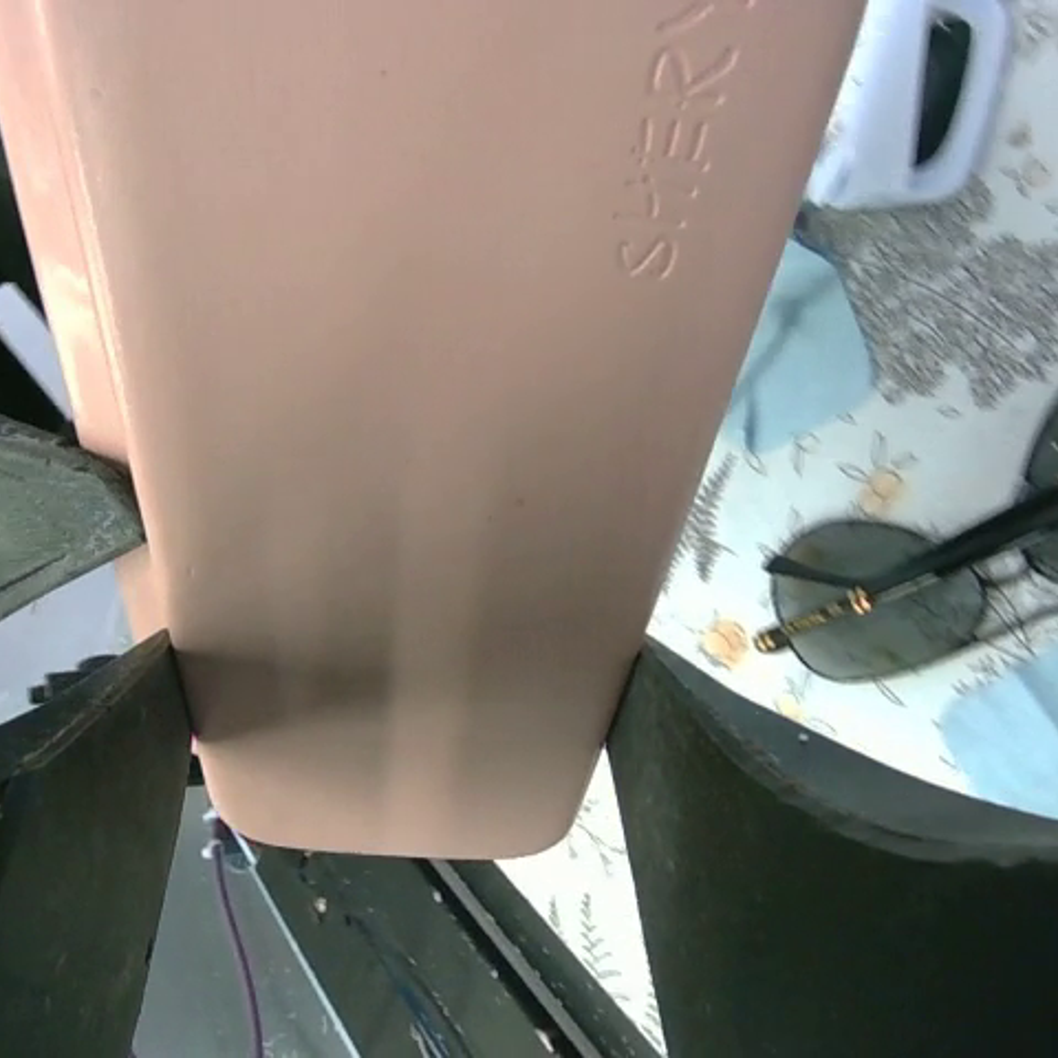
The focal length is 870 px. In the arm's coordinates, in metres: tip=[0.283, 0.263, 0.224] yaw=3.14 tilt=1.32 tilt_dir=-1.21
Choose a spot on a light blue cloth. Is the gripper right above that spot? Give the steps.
Light blue cloth: at (805, 373)
Spot straight below the gripper: (933, 695)
Error right in the picture ≈ -0.022 m
Error up in the picture ≈ 0.115 m
Picture right, in the arm's axes = (cos(yaw), sin(yaw)) = (cos(3.14), sin(3.14)) = (-1.000, 0.002)
Picture up, in the arm's axes = (-sin(yaw), cos(yaw)) = (-0.002, -1.000)
Move = error right × picture right + error up × picture up = -0.022 × (-1.000, 0.002) + 0.115 × (-0.002, -1.000) = (0.022, -0.115) m
New position = tip + move = (0.283, 0.263) + (0.022, -0.115) = (0.305, 0.148) m
Distance to move = √(0.022² + (-0.115)²) = 0.117 m
Lined up (within 0.02 m)? 0.117 ≥ 0.02, so no
